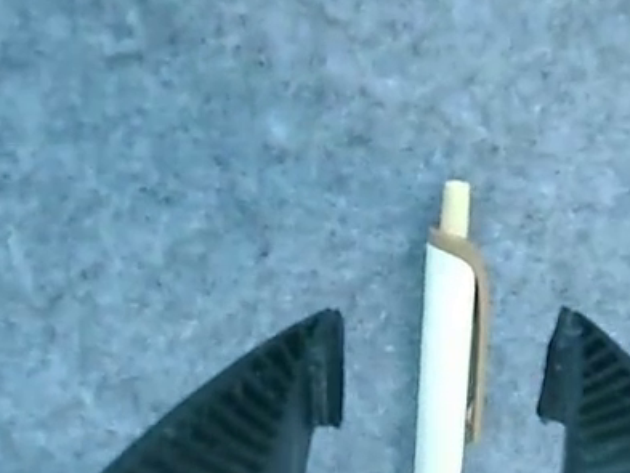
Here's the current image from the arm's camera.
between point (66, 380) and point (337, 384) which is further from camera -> Point (66, 380)
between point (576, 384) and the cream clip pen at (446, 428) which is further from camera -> The cream clip pen at (446, 428)
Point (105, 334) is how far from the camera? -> 171 millimeters
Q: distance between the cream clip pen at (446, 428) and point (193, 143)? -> 82 millimeters
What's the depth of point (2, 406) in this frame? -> 180 millimeters
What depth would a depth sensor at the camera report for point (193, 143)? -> 157 millimeters
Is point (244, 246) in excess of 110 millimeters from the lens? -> Yes
